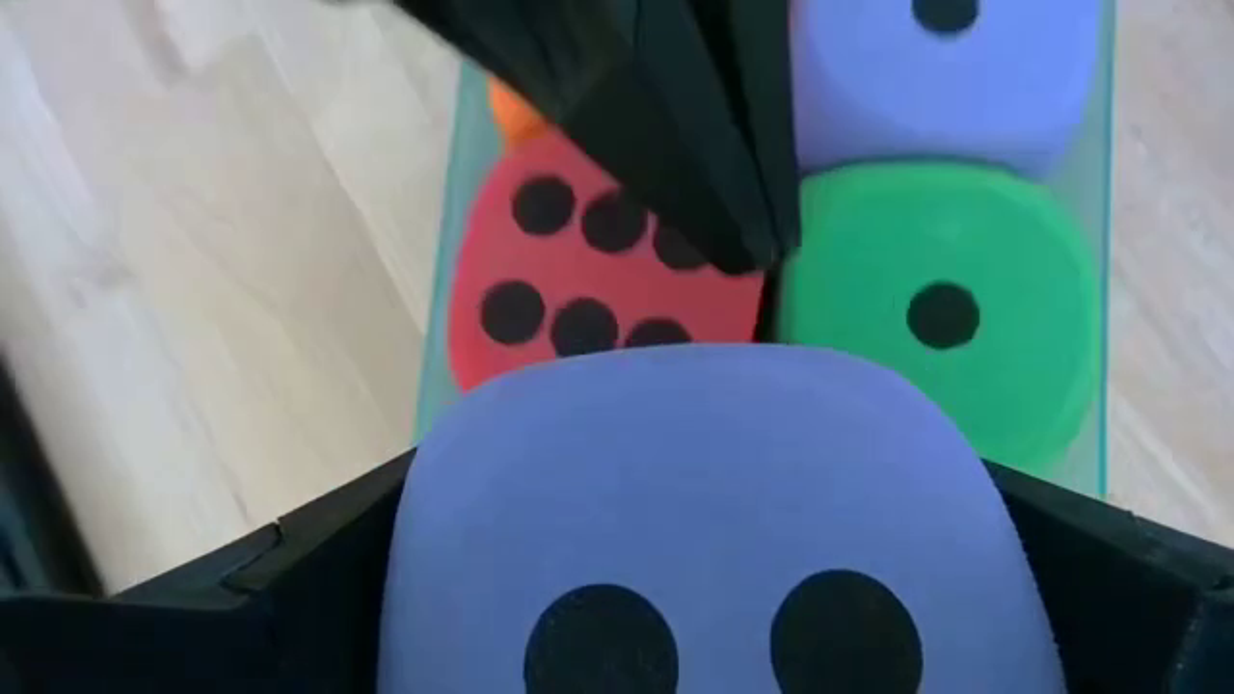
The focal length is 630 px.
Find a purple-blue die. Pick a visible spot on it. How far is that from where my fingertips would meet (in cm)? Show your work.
Where the fingertips would meet: at (680, 462), depth ~ 11.0 cm
Purple-blue die: at (704, 521), depth ~ 6.6 cm
Ahead = object depth - fingertip depth = 6.6 - 11.0 = -4.4 cm
Right of the fingertips ~ -0.1 cm
Down from the fingertips ~ -0.1 cm
Total distance = sqrt(ahead**2 + right**2 + down**2) = sqrt((-4.4)**2 + (-0.1)**2 + (-0.1)**2) = 4.4 cm
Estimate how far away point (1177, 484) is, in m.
0.214
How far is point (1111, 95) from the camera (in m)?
0.228
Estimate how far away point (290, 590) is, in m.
0.063
